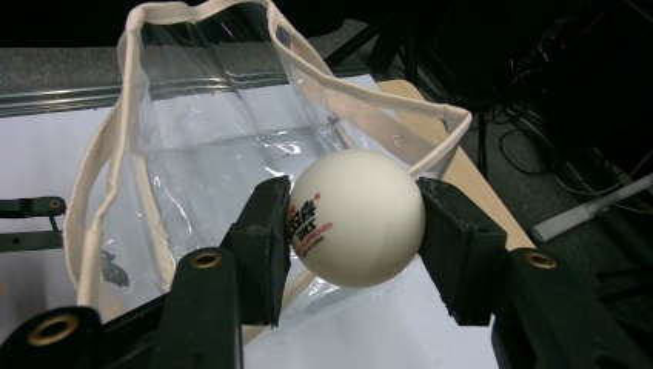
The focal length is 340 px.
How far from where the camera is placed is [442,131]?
0.53 metres

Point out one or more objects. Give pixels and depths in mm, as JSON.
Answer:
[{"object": "white ball", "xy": [354, 217], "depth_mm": 83}]

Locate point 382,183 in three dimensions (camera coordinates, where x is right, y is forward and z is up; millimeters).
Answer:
(15, 88, 0)

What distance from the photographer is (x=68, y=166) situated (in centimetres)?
32.1

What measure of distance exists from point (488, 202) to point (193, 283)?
19.24 inches

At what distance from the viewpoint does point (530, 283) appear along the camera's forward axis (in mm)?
61

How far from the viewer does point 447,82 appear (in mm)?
1570

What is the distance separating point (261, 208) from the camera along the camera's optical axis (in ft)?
0.27

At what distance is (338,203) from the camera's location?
3.32 inches

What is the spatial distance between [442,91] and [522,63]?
1.281 ft

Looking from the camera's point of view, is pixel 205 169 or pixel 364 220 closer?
pixel 364 220

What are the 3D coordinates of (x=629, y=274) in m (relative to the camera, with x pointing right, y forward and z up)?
(1.007, 1.105, -0.301)

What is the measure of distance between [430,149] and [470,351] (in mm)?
223

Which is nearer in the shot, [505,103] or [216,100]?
[216,100]

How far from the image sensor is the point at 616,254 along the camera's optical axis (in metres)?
1.35

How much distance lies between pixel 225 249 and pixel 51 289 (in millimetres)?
287

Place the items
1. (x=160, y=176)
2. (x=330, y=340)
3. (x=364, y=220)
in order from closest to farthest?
(x=364, y=220) < (x=330, y=340) < (x=160, y=176)

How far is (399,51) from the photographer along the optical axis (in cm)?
152.3
